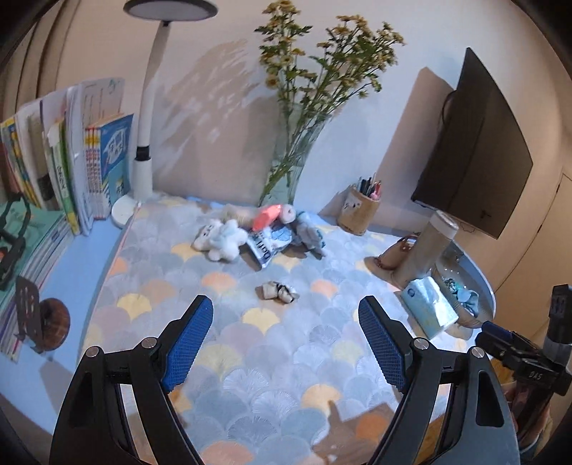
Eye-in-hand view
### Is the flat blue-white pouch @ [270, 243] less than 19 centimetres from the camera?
nope

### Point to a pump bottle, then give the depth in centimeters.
I can't find the pump bottle in this picture.

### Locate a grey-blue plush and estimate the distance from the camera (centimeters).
[311, 237], 40.9 centimetres

